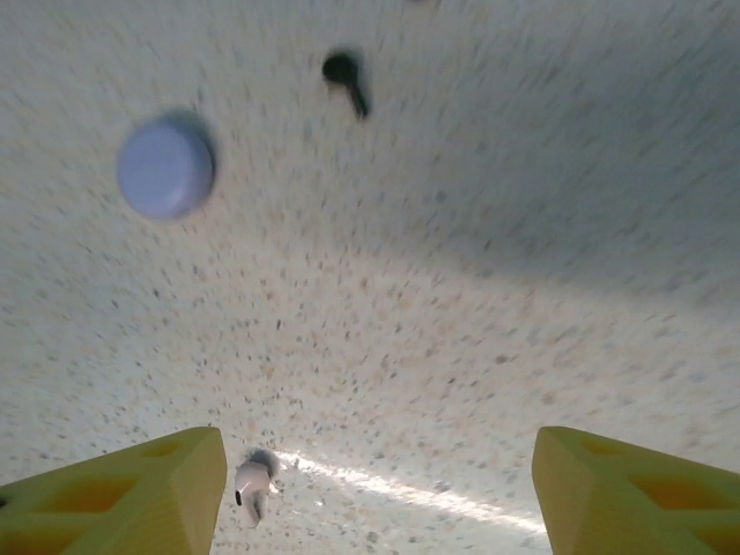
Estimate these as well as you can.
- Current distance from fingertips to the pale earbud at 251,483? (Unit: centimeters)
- Estimated at 14.6 cm.
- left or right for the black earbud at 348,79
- I'd say left.
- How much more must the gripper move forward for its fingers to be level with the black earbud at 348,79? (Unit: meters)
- Something like 0.153 m.
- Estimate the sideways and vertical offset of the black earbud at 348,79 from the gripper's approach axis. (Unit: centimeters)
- Shift 1.2 cm to the left and 6.4 cm up.
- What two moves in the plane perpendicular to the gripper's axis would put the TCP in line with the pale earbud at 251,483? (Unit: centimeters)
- In gripper coordinates, pointing the fingers straight at the pale earbud at 251,483 calls for a shift of 5.8 cm to the left and 10.7 cm down.
